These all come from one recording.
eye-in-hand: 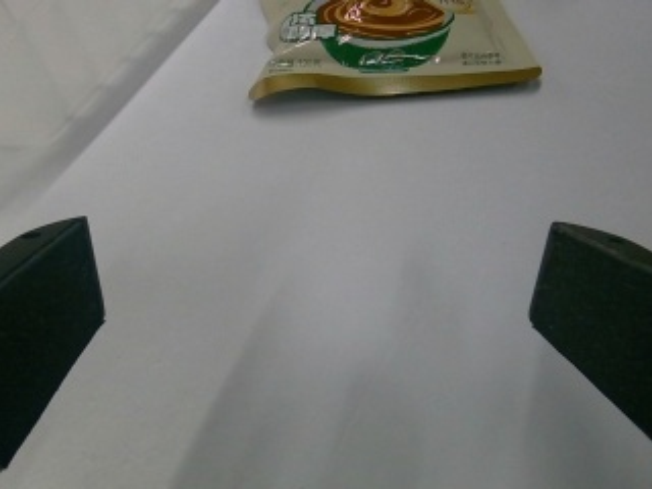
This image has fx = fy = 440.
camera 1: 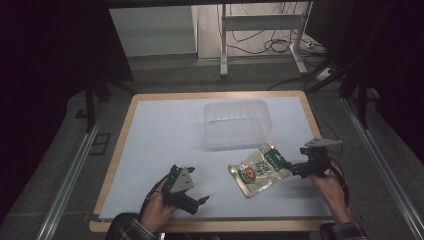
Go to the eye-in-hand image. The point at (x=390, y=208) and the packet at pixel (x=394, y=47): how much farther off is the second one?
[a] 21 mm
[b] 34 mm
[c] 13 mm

[b]

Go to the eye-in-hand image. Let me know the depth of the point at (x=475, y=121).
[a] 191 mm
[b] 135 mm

[a]

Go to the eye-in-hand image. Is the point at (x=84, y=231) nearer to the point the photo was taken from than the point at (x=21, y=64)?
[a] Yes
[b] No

[a]

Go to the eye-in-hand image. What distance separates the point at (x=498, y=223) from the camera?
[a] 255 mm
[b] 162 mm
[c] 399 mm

[b]

